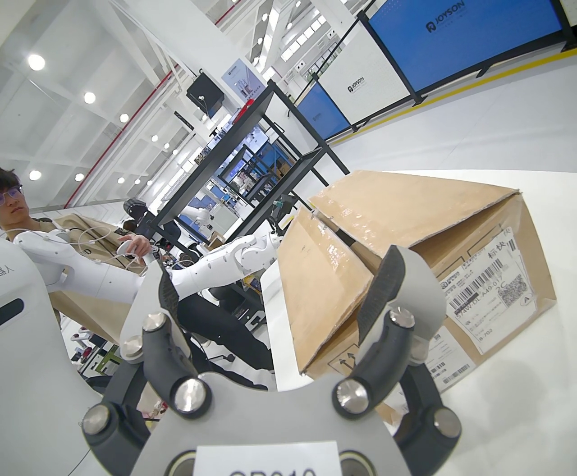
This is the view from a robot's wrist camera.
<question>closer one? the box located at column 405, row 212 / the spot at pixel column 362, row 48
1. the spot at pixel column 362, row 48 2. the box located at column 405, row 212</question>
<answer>2</answer>
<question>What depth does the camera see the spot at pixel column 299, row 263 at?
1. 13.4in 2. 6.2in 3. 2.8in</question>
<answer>1</answer>
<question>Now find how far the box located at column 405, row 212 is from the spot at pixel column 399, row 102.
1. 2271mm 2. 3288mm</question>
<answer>2</answer>
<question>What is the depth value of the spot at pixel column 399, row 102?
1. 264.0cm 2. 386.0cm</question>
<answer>1</answer>
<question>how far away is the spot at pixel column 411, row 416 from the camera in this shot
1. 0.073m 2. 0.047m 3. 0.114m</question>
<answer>1</answer>
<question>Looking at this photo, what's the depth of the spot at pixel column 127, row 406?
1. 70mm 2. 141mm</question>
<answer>1</answer>
